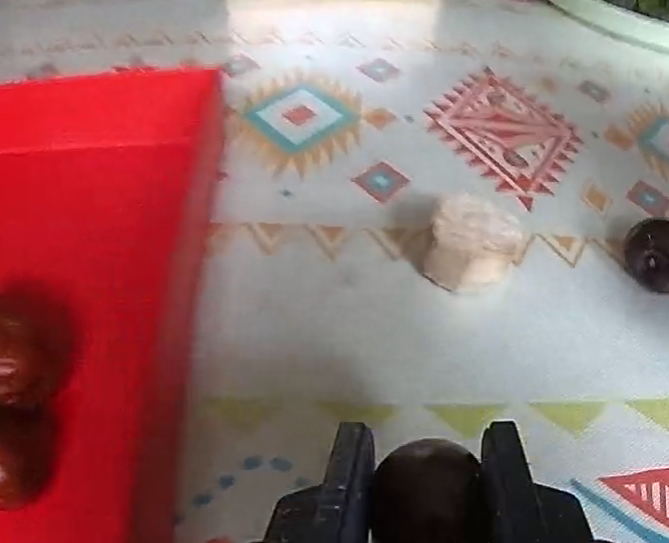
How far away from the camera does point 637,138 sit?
10.42 inches

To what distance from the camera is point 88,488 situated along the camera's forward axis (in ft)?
0.477

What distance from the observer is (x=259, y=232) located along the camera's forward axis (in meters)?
0.214

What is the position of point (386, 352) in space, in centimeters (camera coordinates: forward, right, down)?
(18.0, 1.5, 2.4)

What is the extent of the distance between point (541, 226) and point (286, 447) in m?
0.125

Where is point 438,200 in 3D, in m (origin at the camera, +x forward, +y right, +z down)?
(0.227, 0.038, -0.027)

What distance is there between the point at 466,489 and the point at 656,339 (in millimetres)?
119

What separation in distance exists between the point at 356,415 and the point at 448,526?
70 millimetres

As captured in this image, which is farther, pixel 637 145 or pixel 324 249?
pixel 637 145

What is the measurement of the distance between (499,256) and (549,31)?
8.96 inches

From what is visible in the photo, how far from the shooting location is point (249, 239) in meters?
0.211

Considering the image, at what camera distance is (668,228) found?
0.615 ft

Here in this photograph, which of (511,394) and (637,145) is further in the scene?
(637,145)

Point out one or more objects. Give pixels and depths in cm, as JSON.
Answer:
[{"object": "dark round plum", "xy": [431, 514], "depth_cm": 9.7}, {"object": "red tray", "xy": [49, 145], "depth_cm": 24.1}]

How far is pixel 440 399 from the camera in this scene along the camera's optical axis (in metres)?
0.169

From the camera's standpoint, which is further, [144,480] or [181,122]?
[181,122]

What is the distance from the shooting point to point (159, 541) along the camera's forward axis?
0.408 feet

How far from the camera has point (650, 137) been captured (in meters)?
0.267
